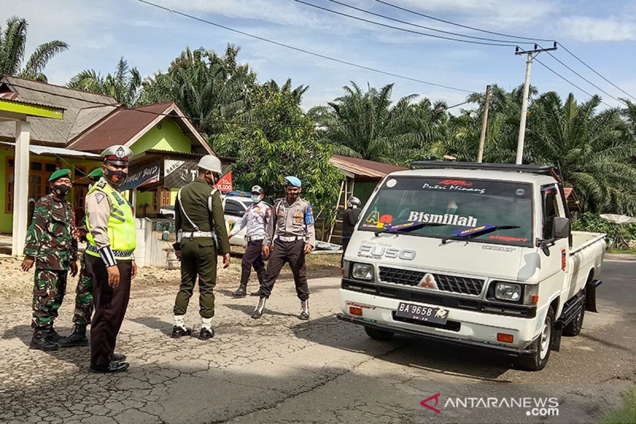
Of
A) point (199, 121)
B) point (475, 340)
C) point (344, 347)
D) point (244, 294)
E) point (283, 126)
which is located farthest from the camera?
point (199, 121)

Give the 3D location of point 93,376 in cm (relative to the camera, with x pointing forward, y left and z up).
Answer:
(496, 191, -140)

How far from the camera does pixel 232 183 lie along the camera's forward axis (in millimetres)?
21188

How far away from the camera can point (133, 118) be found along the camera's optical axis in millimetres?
19891

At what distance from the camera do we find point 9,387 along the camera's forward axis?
461 cm

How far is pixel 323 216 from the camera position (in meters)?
21.6

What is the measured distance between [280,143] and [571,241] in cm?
1261

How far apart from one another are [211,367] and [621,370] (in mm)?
4285

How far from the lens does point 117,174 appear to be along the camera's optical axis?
5.12 meters

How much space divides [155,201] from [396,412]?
17.5m

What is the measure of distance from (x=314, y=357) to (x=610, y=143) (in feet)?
98.3

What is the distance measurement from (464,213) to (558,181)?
6.15 feet

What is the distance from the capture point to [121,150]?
5.20m

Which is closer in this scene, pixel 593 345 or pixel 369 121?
pixel 593 345

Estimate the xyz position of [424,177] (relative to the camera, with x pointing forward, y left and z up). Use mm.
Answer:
(6410, -1174, 376)

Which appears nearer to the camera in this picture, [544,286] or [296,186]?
[544,286]

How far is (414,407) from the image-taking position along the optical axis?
458cm

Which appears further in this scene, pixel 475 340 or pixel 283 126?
pixel 283 126

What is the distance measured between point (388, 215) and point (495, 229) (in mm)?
1137

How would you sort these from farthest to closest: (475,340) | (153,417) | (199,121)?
(199,121), (475,340), (153,417)

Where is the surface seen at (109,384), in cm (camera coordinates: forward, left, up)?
(476, 170, -141)

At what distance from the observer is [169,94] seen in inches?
1117

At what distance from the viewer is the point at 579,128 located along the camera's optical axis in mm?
27500
